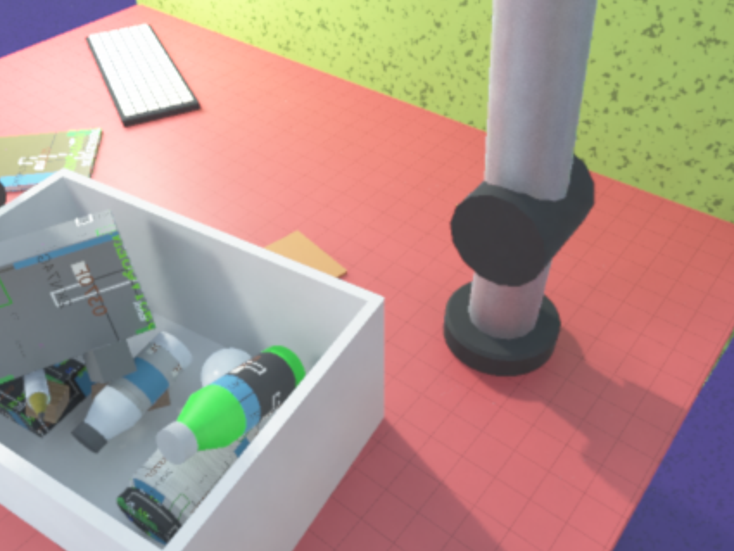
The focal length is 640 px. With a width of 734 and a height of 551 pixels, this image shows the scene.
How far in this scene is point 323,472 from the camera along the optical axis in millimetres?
537

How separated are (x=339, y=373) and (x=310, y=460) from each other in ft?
0.25

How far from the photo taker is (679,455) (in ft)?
4.84

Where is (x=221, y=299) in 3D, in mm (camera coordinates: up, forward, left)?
(-25, 642, 147)

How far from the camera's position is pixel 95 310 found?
0.55 meters

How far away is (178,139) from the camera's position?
102.9cm

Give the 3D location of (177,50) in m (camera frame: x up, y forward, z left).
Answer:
(0.429, 1.261, 0.366)

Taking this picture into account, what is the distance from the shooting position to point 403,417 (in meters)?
0.64

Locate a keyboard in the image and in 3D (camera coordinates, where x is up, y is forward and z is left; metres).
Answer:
(140,76), at (0.346, 1.148, 0.398)

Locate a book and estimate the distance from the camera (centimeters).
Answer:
[38, 156], 98.1 centimeters

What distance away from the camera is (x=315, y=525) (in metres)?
0.55

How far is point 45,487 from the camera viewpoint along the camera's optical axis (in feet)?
1.31

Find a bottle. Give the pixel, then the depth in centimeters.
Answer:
(232,405), 50.1 centimeters

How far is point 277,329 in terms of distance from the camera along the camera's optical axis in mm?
621

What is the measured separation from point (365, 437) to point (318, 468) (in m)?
0.09

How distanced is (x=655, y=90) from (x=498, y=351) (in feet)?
1.40

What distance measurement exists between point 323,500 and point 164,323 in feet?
0.97
